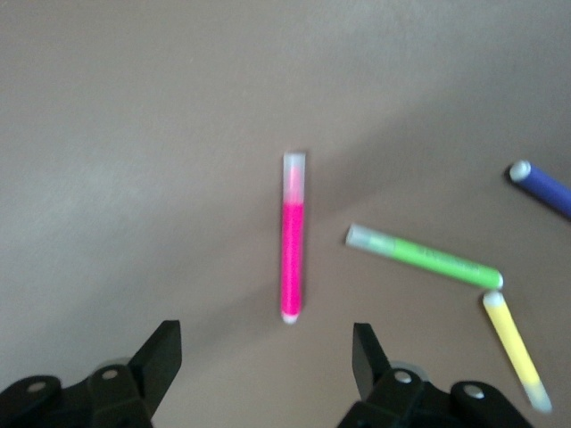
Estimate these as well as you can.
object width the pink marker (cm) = 1.7
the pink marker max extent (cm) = 13.6
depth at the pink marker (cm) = 26.2
